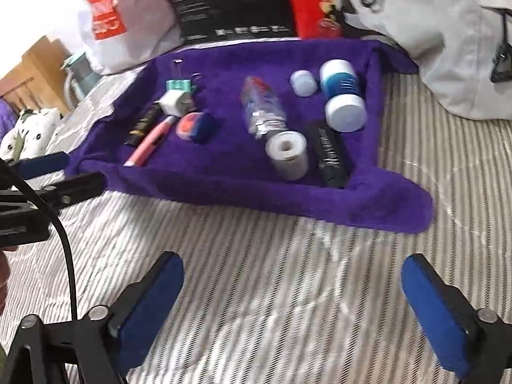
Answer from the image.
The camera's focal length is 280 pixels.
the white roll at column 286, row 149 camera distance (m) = 0.23
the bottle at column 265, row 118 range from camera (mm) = 244
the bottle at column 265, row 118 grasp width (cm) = 4
